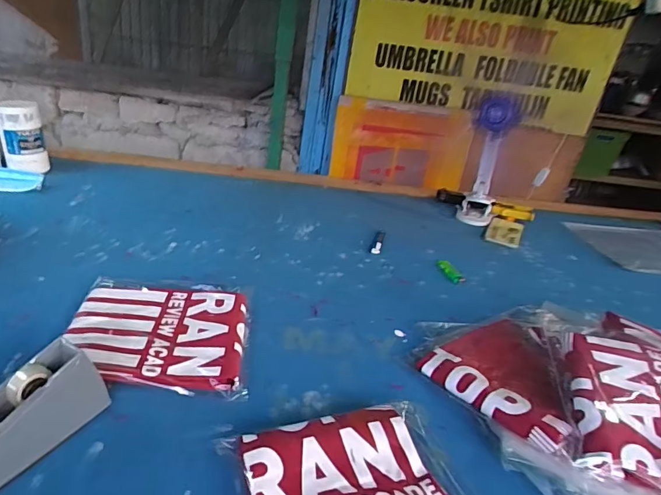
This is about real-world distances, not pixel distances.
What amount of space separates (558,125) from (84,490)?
60.58 inches

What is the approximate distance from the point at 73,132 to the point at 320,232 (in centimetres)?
99.7

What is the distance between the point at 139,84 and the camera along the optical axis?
1400 millimetres

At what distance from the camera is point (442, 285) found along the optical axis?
0.877m

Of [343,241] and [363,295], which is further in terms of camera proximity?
[343,241]

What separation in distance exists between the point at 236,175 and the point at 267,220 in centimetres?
33.6

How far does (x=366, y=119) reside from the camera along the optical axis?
1392 millimetres

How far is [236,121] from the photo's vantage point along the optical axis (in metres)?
1.470

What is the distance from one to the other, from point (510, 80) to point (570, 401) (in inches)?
44.51

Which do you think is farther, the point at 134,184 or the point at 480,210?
the point at 480,210

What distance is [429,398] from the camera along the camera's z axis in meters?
0.578

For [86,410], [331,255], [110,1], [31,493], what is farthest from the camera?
[110,1]

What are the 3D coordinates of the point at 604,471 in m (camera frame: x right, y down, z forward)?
(0.288, 0.238, 0.499)

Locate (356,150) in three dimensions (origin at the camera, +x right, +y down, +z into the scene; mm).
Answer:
(80, -315, 1454)

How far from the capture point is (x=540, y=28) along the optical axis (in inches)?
53.44

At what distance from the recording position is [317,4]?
52.45 inches

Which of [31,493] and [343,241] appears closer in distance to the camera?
[31,493]

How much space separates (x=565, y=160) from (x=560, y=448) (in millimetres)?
1187

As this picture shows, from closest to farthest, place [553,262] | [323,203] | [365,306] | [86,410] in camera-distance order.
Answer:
[86,410]
[365,306]
[553,262]
[323,203]

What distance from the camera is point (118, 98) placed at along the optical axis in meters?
1.407

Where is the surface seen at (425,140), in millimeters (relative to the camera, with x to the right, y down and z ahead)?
(297, -340, 1437)

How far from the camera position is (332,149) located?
147.7 cm

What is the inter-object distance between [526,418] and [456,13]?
3.911ft
